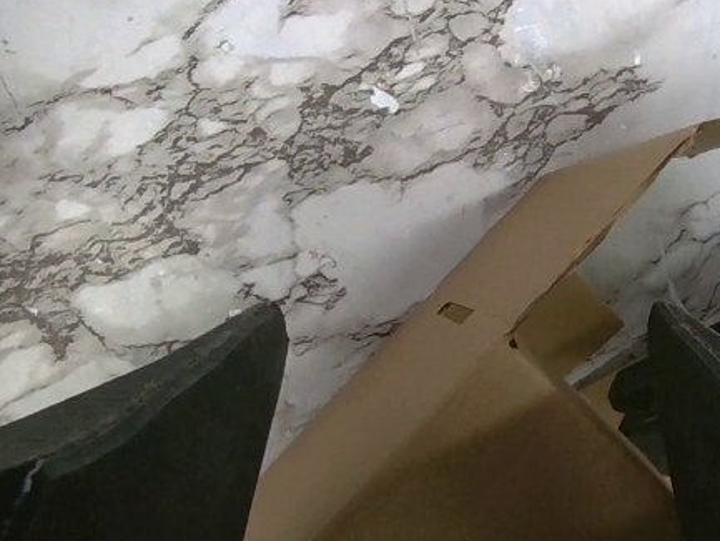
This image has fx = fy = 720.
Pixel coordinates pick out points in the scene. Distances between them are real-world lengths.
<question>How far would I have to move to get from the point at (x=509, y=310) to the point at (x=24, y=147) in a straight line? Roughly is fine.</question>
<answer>14 cm</answer>
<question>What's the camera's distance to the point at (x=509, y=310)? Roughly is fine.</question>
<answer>14 cm</answer>
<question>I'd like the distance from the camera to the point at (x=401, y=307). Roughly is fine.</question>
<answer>22 cm</answer>
